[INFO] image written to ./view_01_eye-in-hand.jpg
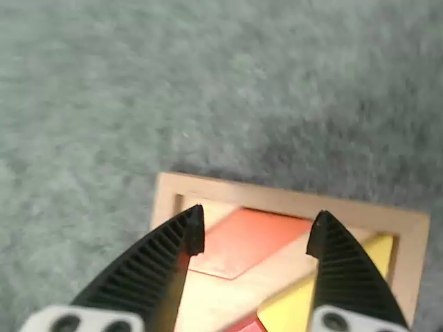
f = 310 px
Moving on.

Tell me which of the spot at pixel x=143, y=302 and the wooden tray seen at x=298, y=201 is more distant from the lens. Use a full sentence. Seen from the camera, of the spot at pixel x=143, y=302 and the wooden tray seen at x=298, y=201 the further one is the wooden tray seen at x=298, y=201.
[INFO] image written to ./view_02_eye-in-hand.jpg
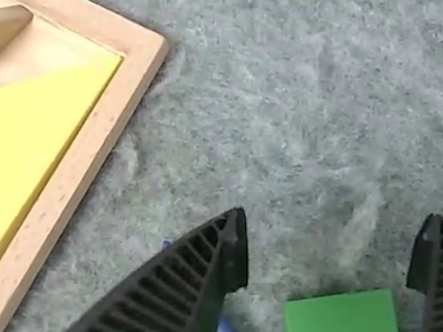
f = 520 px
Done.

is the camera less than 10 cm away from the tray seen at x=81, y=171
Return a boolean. false
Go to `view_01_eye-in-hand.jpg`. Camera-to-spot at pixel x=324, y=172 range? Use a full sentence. The spot at pixel x=324, y=172 sits 15.8 cm from the camera.
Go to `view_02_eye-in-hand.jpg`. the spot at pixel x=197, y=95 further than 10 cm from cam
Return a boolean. true
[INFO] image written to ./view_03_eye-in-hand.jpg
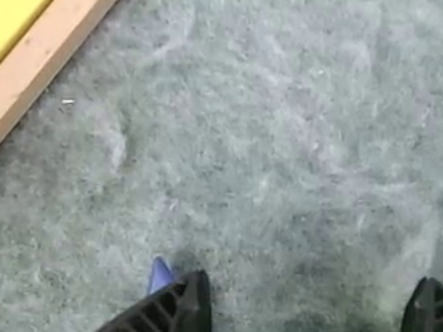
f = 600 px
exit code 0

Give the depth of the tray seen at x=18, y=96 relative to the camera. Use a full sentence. Along the camera's viewing axis, the tray seen at x=18, y=96 is 17.4 cm out.
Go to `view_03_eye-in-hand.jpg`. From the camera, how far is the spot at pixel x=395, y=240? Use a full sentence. The z-distance from the camera to the spot at pixel x=395, y=240 is 17.2 cm.
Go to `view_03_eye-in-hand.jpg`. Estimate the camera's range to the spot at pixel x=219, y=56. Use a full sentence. In camera coordinates, the spot at pixel x=219, y=56 has a depth of 18.2 cm.
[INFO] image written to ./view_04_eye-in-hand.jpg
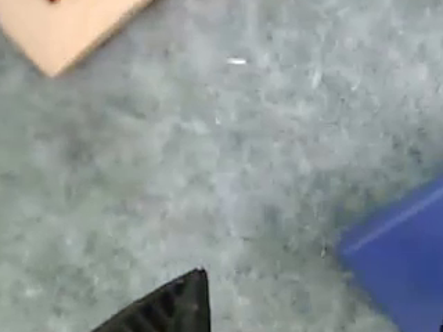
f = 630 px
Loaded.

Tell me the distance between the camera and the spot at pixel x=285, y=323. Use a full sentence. From where the picture was taken, the spot at pixel x=285, y=323 is about 15.3 cm away.
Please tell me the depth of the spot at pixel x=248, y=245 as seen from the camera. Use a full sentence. The distance from the camera to the spot at pixel x=248, y=245 is 14.9 cm.
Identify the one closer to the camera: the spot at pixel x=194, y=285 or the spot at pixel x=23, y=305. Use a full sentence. For the spot at pixel x=194, y=285 versus the spot at pixel x=23, y=305, closer to the camera is the spot at pixel x=194, y=285.
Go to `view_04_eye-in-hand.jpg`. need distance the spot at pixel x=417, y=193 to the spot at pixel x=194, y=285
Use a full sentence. The actual distance between the spot at pixel x=417, y=193 and the spot at pixel x=194, y=285 is close to 5.6 cm.
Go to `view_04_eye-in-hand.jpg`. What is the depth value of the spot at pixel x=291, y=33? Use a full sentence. The spot at pixel x=291, y=33 is at a depth of 13.6 cm.
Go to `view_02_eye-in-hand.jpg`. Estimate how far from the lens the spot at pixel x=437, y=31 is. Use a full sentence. The distance between the camera and the spot at pixel x=437, y=31 comes out to 19.7 cm.
